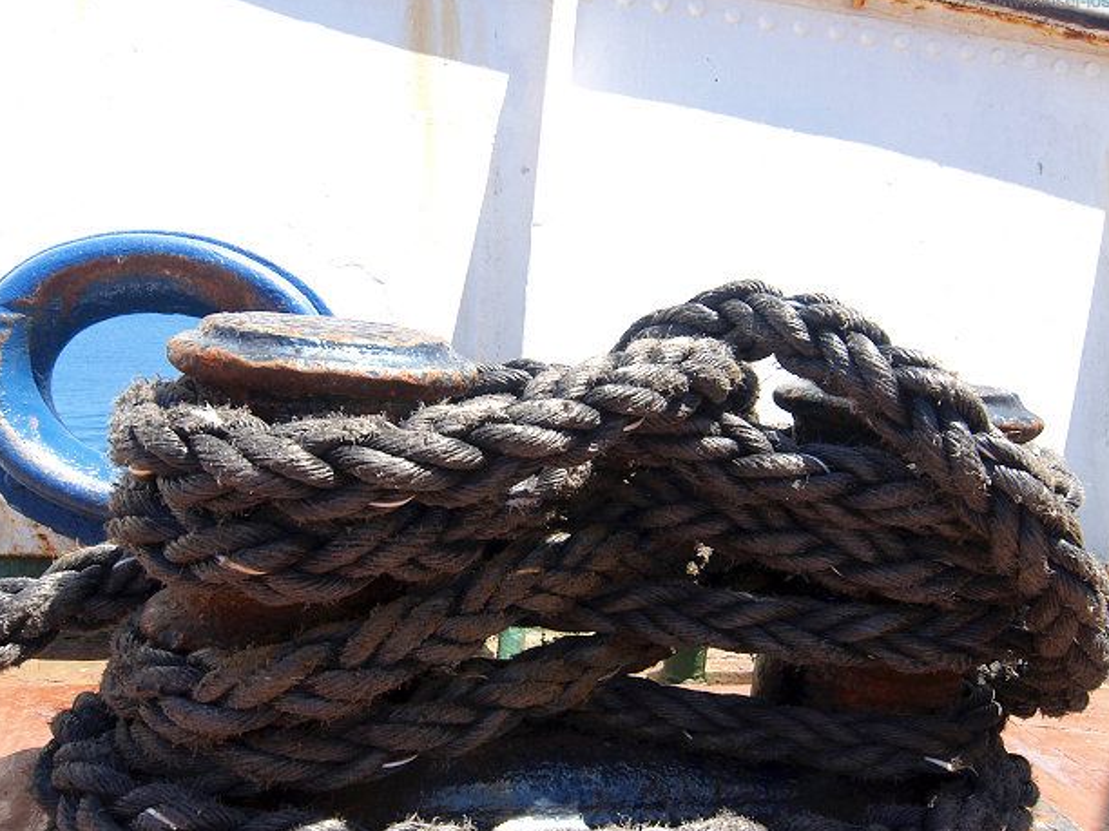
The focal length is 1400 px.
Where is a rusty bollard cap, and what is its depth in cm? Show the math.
Position in the image: (318, 359)
Opposite edges: (169, 348), (477, 370)
Apparent span = sqrt((477 - 169)^2 + (370 - 348)^2) = 309 px
Physical span ≈ 25.4 cm
Distance from the camera = focal length * physical span / apparent span = 1400 * 25.4 / 309 = 115.1 cm
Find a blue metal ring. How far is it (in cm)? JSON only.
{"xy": [48, 326], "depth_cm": 197.2}
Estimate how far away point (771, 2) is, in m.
2.368
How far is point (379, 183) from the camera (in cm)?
222.7
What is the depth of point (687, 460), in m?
1.206
